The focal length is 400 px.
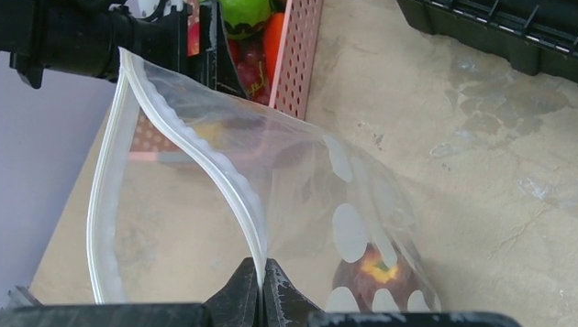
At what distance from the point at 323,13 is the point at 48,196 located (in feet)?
1.724

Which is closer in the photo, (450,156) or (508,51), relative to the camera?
(508,51)

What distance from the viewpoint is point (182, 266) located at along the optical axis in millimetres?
485

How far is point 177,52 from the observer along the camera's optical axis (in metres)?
0.339

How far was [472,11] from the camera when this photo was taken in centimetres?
29.3

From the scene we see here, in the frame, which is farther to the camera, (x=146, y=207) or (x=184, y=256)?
(x=146, y=207)

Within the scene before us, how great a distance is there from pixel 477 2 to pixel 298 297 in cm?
27.3

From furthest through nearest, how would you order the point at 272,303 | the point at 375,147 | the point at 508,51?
the point at 375,147
the point at 508,51
the point at 272,303

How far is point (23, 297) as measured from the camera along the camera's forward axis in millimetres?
610

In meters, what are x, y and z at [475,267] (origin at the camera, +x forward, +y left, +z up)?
(0.338, -0.155, -0.087)

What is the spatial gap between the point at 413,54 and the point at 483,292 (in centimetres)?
24.1

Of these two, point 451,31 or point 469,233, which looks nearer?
point 469,233

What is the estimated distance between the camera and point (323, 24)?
0.496 meters

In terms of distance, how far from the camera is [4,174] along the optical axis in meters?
0.576

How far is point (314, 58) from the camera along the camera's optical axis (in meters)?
0.486

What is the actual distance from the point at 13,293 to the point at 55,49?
0.540m

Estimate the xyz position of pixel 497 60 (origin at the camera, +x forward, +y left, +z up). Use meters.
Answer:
(0.382, -0.194, 0.096)

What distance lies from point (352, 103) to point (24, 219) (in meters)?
0.551

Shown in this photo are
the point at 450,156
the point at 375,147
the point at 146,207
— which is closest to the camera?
the point at 450,156

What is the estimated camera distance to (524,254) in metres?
0.325

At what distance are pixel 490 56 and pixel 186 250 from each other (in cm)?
39.4

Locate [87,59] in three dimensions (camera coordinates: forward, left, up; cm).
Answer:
(29.3, 15.3, 7.9)

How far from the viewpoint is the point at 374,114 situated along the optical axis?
1.396 ft
